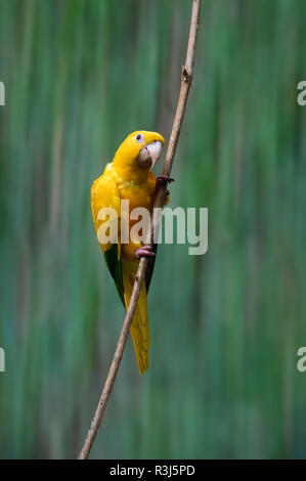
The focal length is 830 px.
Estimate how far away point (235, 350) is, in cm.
147.7
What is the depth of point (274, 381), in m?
1.476
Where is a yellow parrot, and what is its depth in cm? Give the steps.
Pixel: (138, 193)
Edge pixels: (130, 134), (140, 372)
Size in the image = sqrt((140 - 130)**2 + (372 - 134)**2) = 238 px
Physical size ~ 32.0 cm
Depth = focal length * physical size / size in the image = 830 * 32.0 / 238 = 111.6 cm
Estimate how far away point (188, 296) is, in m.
1.487
